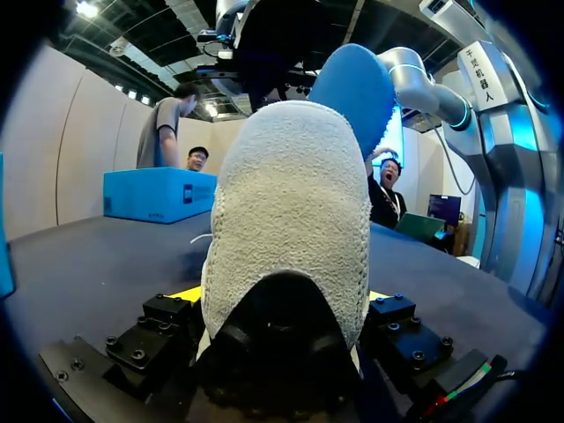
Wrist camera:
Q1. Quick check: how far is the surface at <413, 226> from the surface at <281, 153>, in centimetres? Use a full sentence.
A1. The straight-line distance between the surface at <413, 226> and the surface at <281, 153> is 108 cm.

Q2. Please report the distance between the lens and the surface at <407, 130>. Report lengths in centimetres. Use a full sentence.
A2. The surface at <407, 130> is at a depth of 195 cm.

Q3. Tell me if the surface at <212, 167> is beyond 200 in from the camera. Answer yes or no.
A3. no

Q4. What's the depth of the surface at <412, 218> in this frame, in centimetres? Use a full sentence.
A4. From the lens, the surface at <412, 218> is about 81 cm away.

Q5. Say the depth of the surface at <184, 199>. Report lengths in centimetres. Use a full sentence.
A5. From the viewpoint of this photo, the surface at <184, 199> is 48 cm away.

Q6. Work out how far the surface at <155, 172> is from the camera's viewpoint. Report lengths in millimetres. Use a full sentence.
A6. Looking through the camera, the surface at <155, 172> is about 381 mm away.

